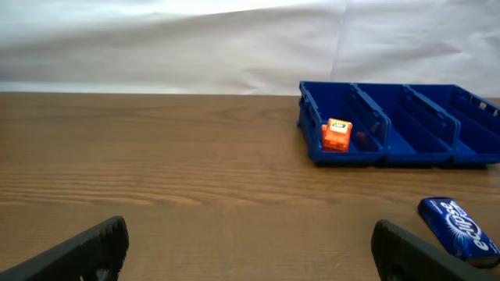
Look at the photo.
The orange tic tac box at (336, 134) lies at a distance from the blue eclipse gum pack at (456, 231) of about 18 cm.
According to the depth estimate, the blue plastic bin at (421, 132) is 41 cm from the camera.
